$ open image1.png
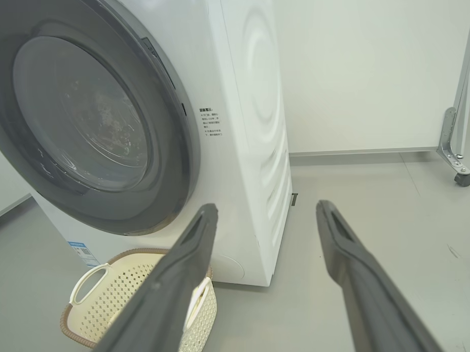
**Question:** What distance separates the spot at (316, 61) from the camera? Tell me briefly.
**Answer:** Estimated at 88.1 cm.

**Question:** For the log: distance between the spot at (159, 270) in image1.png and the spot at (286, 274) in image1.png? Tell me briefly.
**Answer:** Just about 64.1 cm.

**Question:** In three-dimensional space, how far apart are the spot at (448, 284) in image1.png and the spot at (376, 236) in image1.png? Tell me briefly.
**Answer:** approx 20.6 cm

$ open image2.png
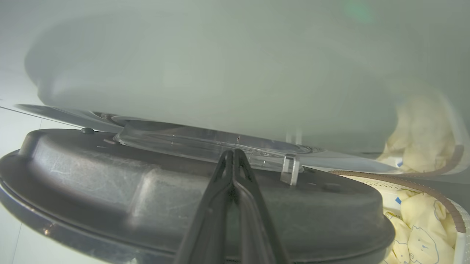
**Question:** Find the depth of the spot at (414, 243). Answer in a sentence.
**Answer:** I'd estimate 31.4 cm.

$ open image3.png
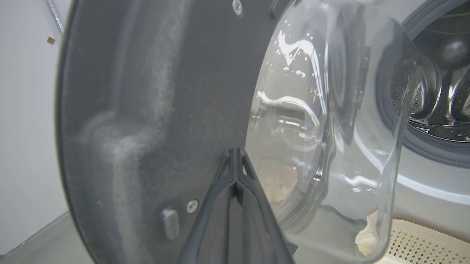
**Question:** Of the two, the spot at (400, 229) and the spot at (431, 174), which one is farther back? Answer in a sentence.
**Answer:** That would be the spot at (400, 229).

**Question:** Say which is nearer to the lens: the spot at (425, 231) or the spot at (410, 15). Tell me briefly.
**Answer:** Looks like the spot at (410, 15).

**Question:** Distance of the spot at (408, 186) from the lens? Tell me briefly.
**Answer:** About 39.4 cm from the camera.

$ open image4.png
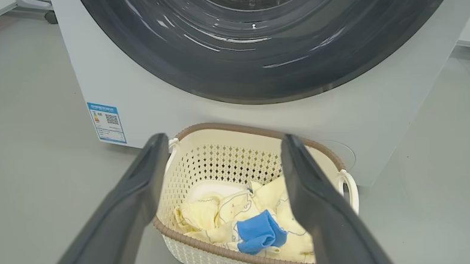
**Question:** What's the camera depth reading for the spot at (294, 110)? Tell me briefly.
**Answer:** Roughly 49.7 cm from the viewpoint.

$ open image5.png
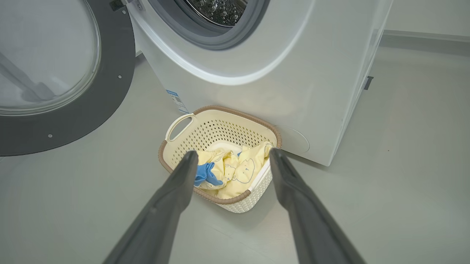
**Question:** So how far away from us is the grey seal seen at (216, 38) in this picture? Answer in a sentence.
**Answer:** I'd estimate 38.0 cm.

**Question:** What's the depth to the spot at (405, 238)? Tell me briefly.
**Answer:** Roughly 35.0 cm from the viewpoint.

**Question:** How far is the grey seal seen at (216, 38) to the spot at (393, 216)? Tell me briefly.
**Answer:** About 53.2 cm apart.

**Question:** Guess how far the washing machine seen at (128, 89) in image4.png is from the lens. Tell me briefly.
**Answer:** 52.4 cm or so.

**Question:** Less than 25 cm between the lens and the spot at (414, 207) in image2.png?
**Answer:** no

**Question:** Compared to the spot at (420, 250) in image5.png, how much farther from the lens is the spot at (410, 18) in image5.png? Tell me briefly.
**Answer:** Close to 29.4 cm.

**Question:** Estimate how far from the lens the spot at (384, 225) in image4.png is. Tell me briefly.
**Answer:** About 57.6 cm.

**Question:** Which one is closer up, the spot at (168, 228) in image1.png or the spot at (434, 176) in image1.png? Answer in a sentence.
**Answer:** The spot at (168, 228) in image1.png sits closer.

